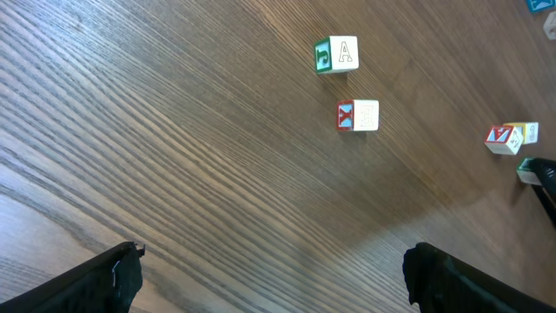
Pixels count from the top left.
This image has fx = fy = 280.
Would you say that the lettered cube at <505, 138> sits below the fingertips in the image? No.
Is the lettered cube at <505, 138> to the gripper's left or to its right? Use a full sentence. For alignment with the lettered cube at <505, 138>, the direction of travel is right.
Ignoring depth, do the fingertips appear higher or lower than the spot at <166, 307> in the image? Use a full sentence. The fingertips are higher in the image.
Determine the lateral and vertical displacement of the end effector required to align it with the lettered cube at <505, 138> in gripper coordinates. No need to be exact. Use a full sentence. The gripper should go 31 centimetres to the right and 7 centimetres down.
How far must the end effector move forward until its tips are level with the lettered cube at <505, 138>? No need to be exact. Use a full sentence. To be level with the lettered cube at <505, 138>, the gripper must still advance 28 centimetres.
